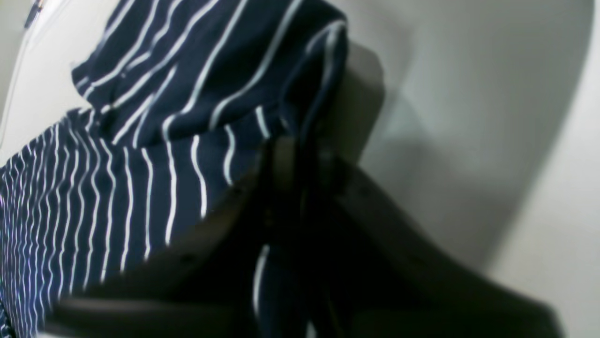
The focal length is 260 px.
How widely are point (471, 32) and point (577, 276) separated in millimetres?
81

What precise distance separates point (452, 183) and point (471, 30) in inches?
2.11

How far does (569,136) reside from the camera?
7.4 cm

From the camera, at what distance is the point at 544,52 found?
0.258 ft

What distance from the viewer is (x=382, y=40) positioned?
4.08 inches

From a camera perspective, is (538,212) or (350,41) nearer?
(538,212)

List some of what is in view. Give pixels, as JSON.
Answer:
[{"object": "fabric", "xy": [141, 188]}]

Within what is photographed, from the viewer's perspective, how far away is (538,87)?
0.257 feet

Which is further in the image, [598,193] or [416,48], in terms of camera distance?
[416,48]

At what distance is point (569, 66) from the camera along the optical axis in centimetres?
7.6

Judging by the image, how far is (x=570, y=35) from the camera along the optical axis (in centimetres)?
7.7

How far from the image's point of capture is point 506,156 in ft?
0.262

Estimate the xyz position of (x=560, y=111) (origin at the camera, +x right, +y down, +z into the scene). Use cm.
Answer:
(7.8, -1.7, 7.5)

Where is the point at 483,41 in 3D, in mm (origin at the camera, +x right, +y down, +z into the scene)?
(62, -43, 86)

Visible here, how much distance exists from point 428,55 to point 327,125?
1.75 inches

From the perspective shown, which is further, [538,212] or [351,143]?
[351,143]

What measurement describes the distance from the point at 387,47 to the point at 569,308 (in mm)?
101

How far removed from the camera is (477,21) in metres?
0.088
